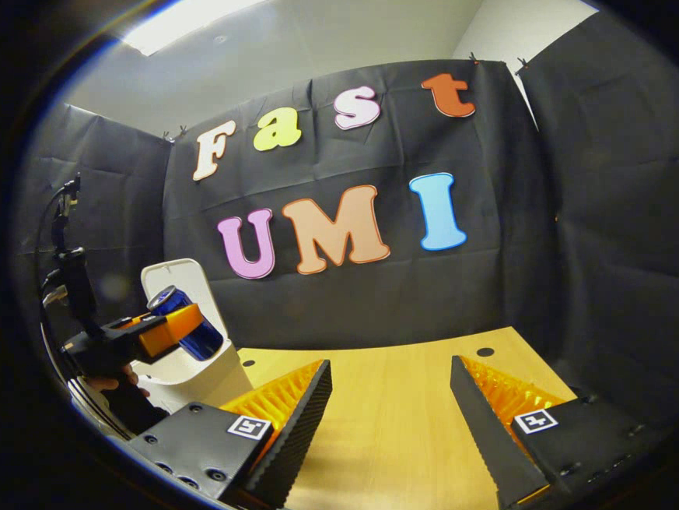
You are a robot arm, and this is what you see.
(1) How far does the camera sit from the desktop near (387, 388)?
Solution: 22.0 inches.
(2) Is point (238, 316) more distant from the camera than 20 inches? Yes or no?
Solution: Yes.
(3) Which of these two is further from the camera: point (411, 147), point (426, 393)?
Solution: Point (411, 147).
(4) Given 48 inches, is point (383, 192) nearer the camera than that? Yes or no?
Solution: Yes.
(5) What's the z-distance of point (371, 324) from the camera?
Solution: 33.3 inches.
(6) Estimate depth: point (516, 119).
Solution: 24.9 inches.
